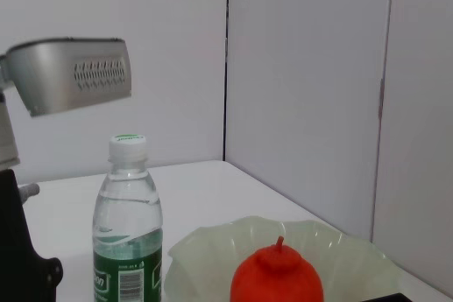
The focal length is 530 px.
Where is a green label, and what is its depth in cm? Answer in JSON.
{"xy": [130, 280], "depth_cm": 44.3}
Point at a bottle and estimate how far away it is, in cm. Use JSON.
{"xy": [127, 214], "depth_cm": 44.3}
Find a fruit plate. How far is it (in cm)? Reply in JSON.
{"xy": [355, 270], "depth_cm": 52.6}
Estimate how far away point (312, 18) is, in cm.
72.5
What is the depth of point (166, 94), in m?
0.923
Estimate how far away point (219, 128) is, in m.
0.982
